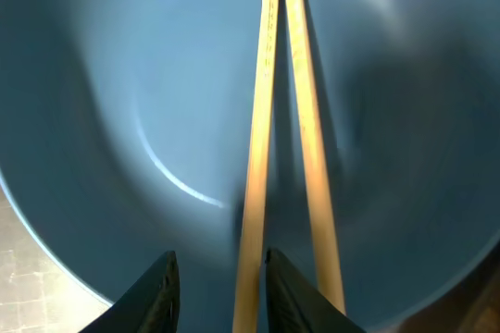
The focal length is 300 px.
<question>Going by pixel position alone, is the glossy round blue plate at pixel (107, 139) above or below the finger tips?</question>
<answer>above</answer>
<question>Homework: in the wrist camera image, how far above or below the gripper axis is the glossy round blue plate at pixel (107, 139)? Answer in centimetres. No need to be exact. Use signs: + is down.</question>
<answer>-2</answer>
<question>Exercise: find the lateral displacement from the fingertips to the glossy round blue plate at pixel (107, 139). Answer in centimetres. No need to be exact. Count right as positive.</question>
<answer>-5</answer>
